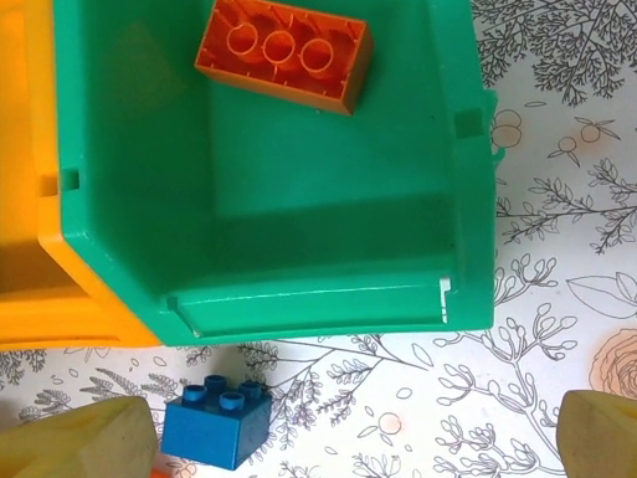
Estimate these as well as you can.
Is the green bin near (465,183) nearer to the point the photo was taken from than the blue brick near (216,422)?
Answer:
yep
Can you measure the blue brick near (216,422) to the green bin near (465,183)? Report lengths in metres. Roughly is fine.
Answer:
0.13 m
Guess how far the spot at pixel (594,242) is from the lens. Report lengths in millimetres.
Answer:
174 mm
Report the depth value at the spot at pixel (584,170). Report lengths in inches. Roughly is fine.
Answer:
7 in
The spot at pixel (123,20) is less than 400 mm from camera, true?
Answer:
yep
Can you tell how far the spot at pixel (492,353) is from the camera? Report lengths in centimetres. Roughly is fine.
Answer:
18 cm
